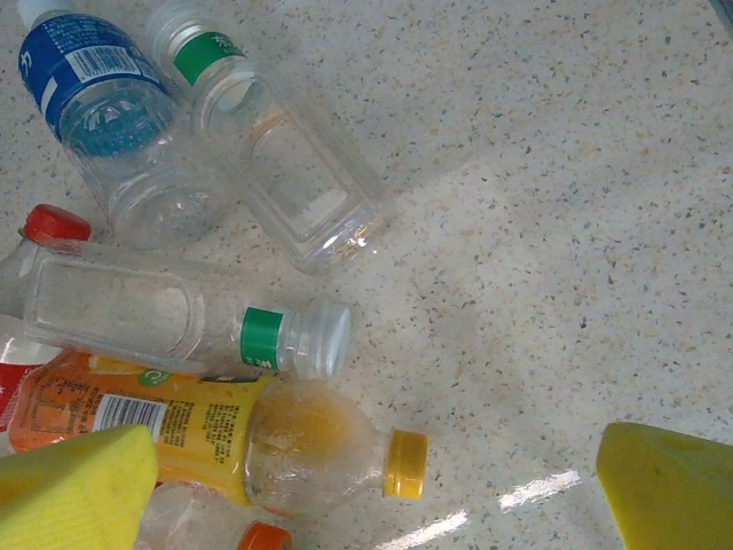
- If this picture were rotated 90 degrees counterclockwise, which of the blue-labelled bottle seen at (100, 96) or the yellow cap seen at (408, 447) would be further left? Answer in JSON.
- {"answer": "the blue-labelled bottle"}
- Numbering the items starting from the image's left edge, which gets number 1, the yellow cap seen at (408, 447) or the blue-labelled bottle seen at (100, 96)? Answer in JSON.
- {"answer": "the blue-labelled bottle"}
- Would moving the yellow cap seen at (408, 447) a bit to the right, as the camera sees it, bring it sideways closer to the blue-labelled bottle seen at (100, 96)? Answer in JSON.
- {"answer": "no"}
